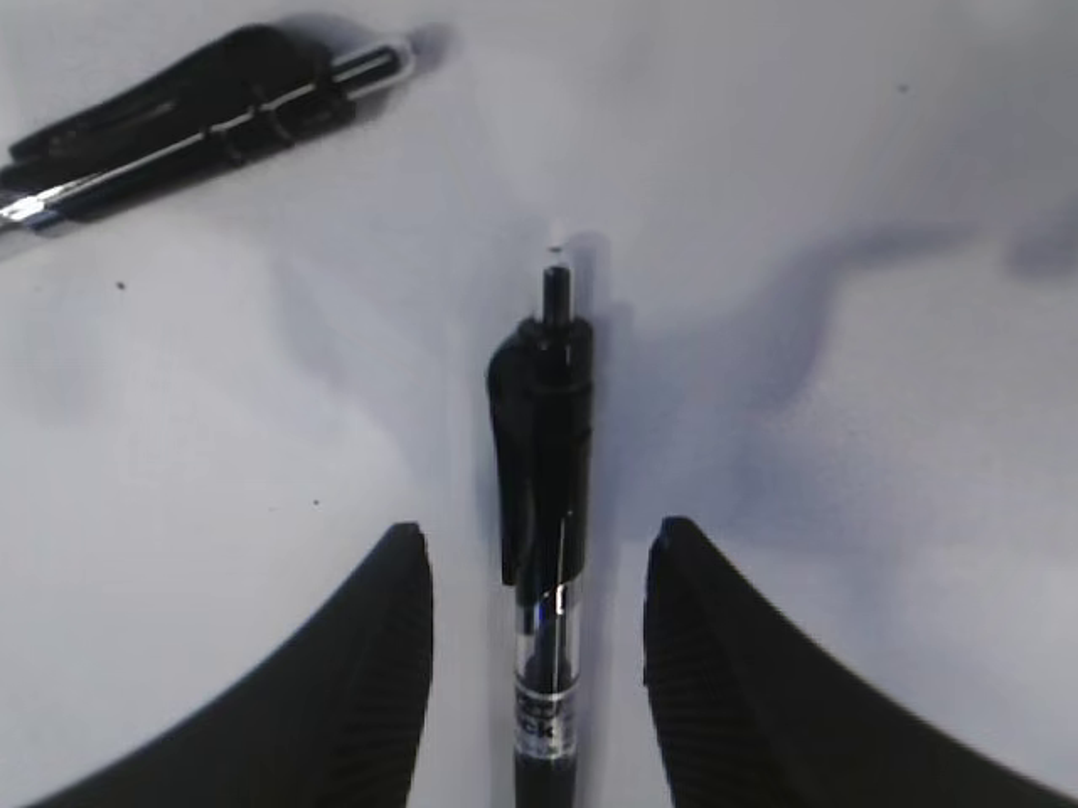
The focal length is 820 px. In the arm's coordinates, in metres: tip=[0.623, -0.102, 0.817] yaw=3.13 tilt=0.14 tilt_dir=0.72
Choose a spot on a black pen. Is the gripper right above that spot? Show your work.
Black pen: pixel (543, 438)
Where the gripper would land: (539, 504)
Gap right in the picture ≈ 0.000 m
Gap up in the picture ≈ 0.012 m
Picture right, in the arm's axes = (cos(yaw), sin(yaw)) = (cos(3.13), sin(3.13)) = (-1.000, 0.012)
Picture up, in the arm's axes = (-sin(yaw), cos(yaw)) = (-0.012, -1.000)
Move = gap right × picture right + gap up × picture up = 0.000 × (-1.000, 0.012) + 0.012 × (-0.012, -1.000) = (0.000, -0.012) m
Target = tip + move = (0.623, -0.102) + (0.000, -0.012) = (0.623, -0.114) m
Length of the move = √(0.000² + (-0.012)²) = 0.012 m
Lined up (within 0.02 m)? 0.012 < 0.02, so yes
